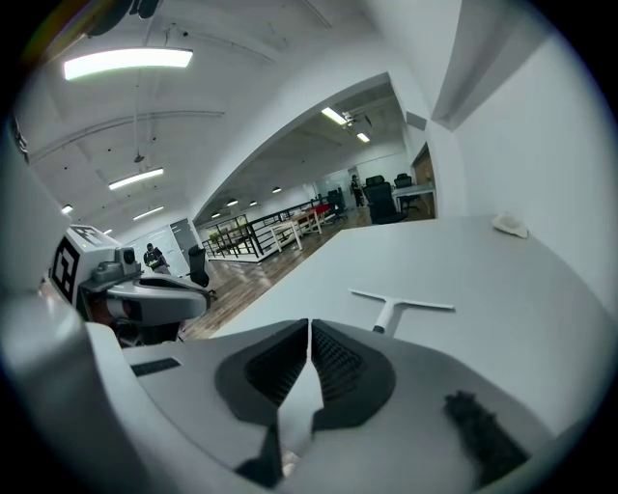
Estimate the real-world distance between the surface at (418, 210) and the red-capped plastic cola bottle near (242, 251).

This photo doesn't show any red-capped plastic cola bottle.

Give a pixel on the squeegee, and its distance along the optical axis in feet.

(387, 311), 0.8 feet

Given the surface at (214, 132) and the surface at (442, 212), return the one farther from the camera.

I think the surface at (214, 132).

Is the surface at (353, 192) less than 12 feet away from where the picture was taken?

No.

